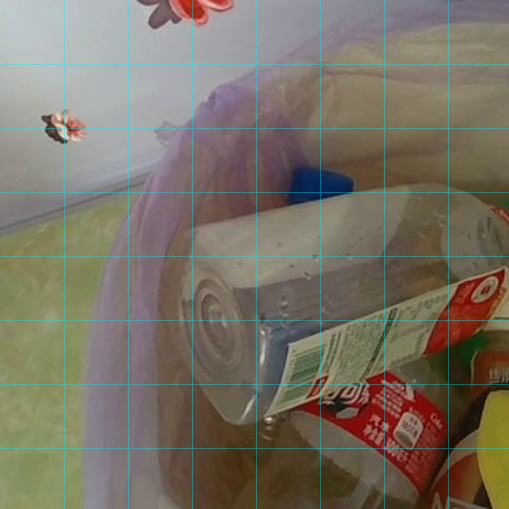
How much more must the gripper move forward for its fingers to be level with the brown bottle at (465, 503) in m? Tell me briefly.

0.090 meters.

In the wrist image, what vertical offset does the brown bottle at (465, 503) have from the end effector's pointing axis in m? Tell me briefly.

Looks like 0.132 meters down.

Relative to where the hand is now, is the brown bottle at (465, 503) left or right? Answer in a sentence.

It's right for the brown bottle at (465, 503).

